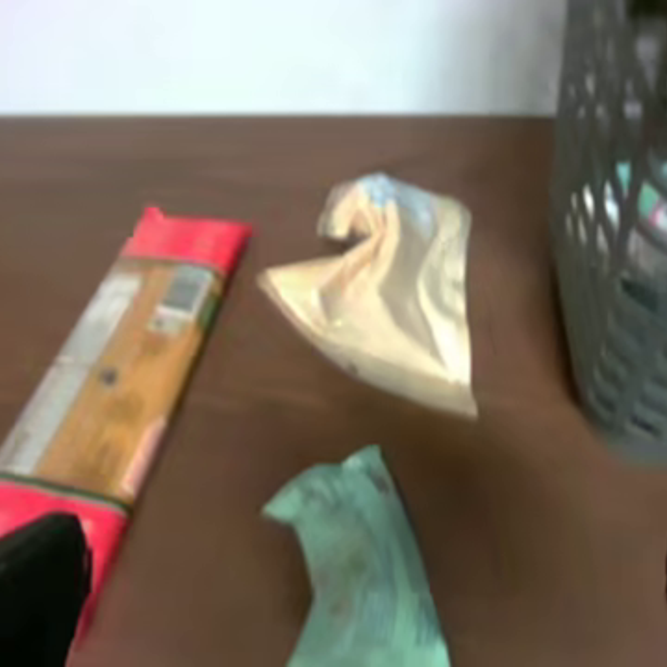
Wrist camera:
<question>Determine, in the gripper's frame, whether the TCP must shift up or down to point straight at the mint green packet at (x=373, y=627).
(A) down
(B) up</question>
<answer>A</answer>
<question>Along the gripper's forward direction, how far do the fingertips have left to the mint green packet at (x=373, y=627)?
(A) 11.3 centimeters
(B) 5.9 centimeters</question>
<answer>A</answer>
